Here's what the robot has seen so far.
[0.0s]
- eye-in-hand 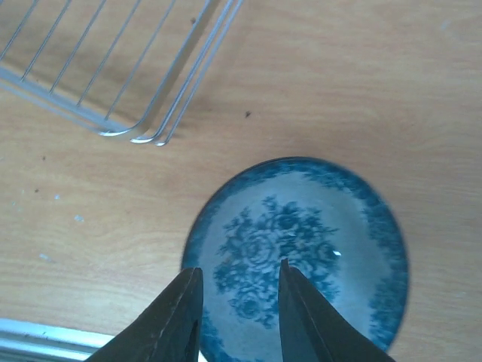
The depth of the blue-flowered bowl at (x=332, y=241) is 7in.
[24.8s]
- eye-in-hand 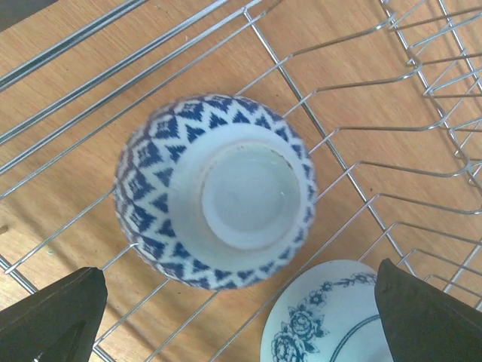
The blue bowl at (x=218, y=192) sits 5in from the camera.
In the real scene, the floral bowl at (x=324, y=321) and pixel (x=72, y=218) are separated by 6in, point to point.
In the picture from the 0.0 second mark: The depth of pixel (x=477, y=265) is 10in.
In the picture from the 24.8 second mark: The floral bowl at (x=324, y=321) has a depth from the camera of 7in.
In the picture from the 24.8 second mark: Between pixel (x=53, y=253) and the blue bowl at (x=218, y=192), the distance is 5in.
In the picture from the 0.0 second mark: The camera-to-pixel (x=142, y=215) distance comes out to 11in.
